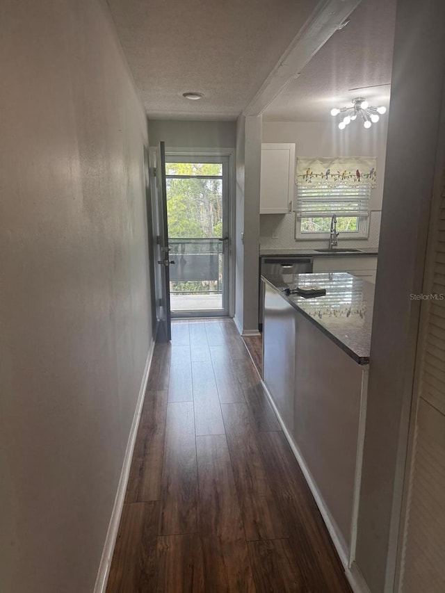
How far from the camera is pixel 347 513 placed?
4.97ft

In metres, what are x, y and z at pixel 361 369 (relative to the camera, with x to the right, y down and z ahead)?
(0.50, 0.26, 1.36)

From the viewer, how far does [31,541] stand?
0.81 metres

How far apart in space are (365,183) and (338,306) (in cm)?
343

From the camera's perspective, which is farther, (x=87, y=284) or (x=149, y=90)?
(x=149, y=90)

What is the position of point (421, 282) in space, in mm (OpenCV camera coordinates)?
(539, -38, 1037)

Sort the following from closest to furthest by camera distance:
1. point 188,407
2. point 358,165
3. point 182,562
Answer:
point 182,562
point 188,407
point 358,165

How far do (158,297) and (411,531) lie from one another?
11.7ft

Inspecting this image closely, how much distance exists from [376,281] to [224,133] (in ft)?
12.4

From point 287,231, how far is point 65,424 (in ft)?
13.7

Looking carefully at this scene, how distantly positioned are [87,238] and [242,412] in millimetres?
1788

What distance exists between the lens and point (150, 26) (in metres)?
2.08

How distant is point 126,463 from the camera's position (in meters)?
2.06

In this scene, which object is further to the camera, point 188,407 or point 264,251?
point 264,251

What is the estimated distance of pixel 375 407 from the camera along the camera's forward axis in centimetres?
129

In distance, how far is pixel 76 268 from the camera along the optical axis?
3.98 feet

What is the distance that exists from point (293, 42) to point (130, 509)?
2648 mm

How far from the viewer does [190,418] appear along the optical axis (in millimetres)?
2637

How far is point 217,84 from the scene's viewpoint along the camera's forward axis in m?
3.06

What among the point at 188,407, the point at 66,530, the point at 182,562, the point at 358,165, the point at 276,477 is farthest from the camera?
the point at 358,165

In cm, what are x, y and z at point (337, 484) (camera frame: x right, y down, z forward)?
(49, 79, 161)

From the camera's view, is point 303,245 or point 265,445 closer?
point 265,445

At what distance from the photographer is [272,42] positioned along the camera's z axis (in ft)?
7.45
